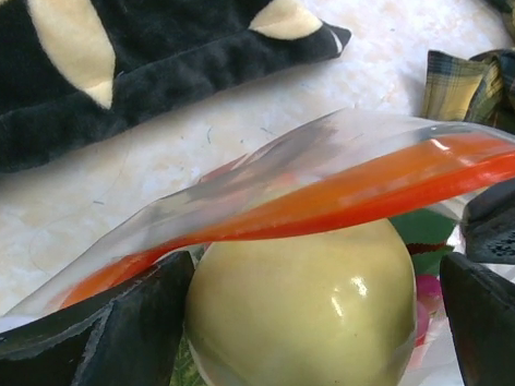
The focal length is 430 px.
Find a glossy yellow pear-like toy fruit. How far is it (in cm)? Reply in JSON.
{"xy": [300, 328], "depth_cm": 11.0}
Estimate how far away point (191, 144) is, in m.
0.355
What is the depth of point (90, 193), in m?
0.317
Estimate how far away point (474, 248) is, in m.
0.105
